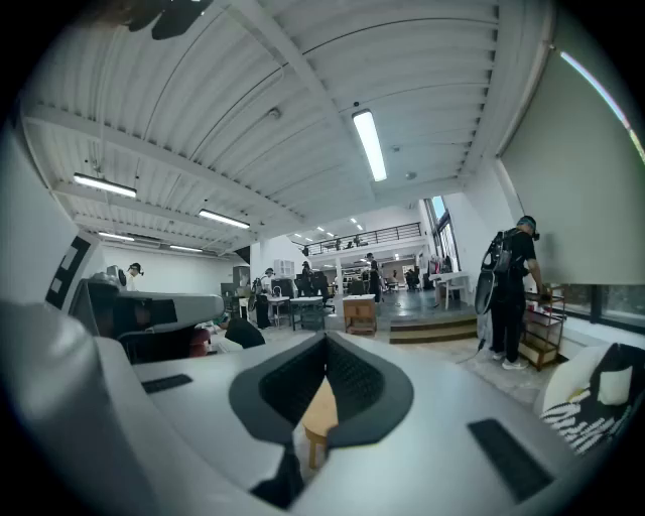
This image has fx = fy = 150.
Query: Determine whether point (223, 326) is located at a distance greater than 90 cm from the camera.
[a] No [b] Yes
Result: b
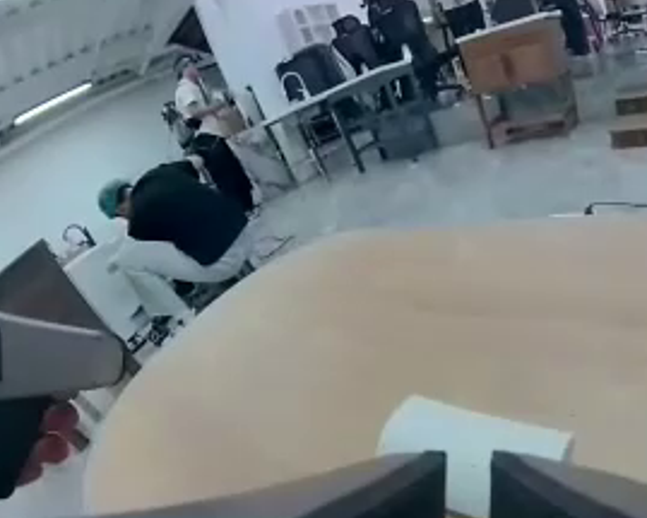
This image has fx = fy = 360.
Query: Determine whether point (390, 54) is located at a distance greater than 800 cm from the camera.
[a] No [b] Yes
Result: a
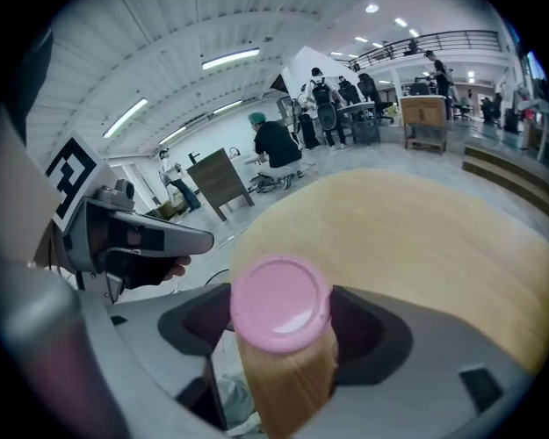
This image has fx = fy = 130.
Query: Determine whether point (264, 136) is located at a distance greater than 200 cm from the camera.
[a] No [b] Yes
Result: a
